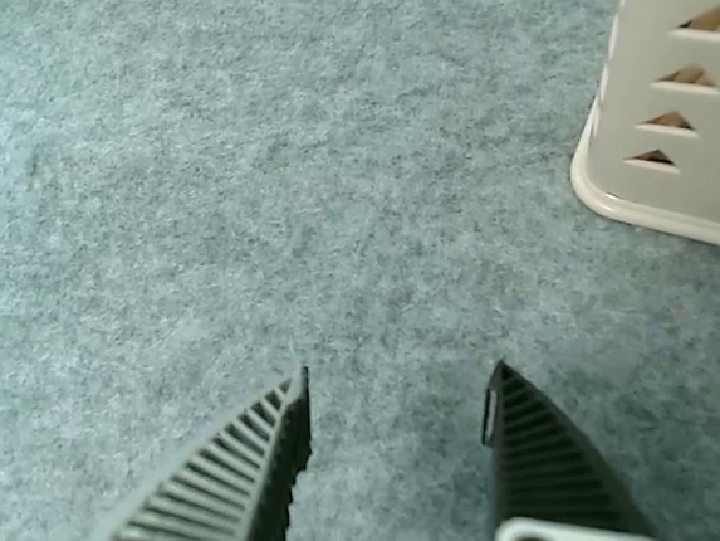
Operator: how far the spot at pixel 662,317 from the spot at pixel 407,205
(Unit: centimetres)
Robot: Roughly 7.5 cm in a straight line.
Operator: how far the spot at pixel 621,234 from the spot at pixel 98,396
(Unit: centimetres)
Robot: Roughly 15.7 cm in a straight line.
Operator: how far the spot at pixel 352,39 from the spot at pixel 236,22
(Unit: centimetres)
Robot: Roughly 4.4 cm in a straight line.
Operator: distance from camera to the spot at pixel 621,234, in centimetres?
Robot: Looks like 15.9 cm.
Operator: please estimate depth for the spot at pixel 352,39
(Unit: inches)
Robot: Looks like 7.7 in.
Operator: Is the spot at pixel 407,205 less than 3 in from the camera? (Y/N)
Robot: N
